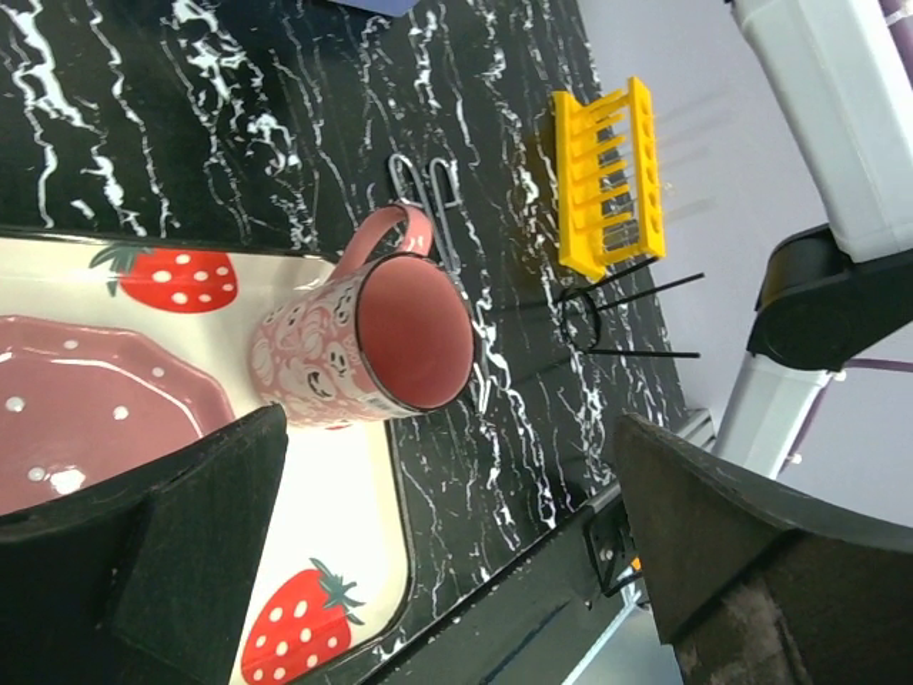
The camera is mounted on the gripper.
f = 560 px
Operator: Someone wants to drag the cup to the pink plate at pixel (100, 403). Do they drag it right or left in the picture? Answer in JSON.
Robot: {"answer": "left"}
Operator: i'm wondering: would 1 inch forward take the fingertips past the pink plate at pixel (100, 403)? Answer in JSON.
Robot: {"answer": false}
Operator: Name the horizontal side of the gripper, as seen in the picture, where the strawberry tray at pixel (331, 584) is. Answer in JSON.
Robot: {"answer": "left"}
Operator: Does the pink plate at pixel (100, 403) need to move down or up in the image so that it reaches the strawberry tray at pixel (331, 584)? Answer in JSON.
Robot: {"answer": "down"}
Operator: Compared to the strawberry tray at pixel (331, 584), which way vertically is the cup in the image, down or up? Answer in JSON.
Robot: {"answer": "up"}
